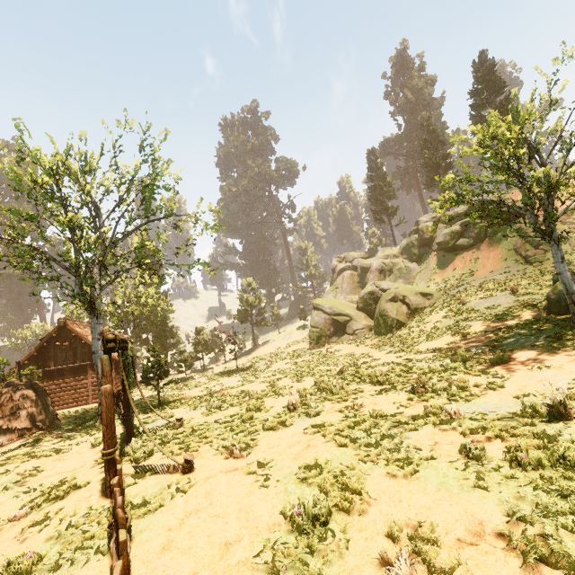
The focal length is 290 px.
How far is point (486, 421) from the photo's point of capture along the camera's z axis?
6469 millimetres

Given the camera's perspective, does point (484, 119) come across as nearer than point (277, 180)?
Yes

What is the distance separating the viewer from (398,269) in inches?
1390

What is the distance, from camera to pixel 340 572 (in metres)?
3.88

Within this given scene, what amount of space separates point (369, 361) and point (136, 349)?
59972 mm

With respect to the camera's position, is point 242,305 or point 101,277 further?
point 242,305

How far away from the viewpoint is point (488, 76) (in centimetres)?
3194

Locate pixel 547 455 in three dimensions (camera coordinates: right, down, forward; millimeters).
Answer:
(4502, 2916, 4977)

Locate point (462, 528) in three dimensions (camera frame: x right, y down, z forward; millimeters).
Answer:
(2453, 3386, 4035)

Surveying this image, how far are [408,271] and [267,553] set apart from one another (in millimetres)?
33517

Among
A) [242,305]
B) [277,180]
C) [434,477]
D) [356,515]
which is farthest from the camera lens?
[277,180]

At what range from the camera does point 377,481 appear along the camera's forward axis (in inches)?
213

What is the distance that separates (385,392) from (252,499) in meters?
6.39

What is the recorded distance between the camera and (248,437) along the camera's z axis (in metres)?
8.45

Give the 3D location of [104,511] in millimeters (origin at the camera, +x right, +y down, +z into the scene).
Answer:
(-3828, 4693, 6020)

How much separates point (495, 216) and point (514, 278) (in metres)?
12.5

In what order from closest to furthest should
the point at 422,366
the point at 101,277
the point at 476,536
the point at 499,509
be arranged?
the point at 476,536 < the point at 499,509 < the point at 422,366 < the point at 101,277

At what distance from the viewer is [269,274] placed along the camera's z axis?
71.7 m

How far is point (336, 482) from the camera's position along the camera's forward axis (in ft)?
18.3

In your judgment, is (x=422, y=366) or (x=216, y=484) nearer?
(x=216, y=484)

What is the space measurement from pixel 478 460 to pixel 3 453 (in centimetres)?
1643

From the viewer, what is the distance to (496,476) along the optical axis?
484cm

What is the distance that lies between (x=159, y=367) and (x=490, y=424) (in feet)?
52.1
